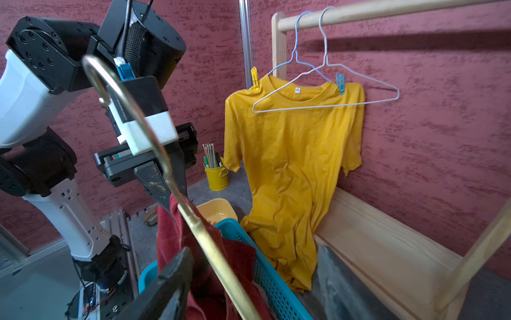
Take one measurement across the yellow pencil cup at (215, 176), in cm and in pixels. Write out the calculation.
Actual size ~ 8.8 cm
Edges: (207, 177), (227, 176)
Size in the image = sqrt((227 - 207)**2 + (177 - 176)**2) = 20 px
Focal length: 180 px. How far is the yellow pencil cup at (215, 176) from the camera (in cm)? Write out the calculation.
Depth = focal length * actual size / size in the image = 180 * 8.8 / 20 = 79.2 cm
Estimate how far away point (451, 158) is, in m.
0.439
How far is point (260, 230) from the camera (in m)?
0.604
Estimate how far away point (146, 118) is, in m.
0.122
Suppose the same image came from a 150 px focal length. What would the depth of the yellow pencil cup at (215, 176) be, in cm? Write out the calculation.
Depth = focal length * actual size / size in the image = 150 * 8.8 / 20 = 66.0 cm
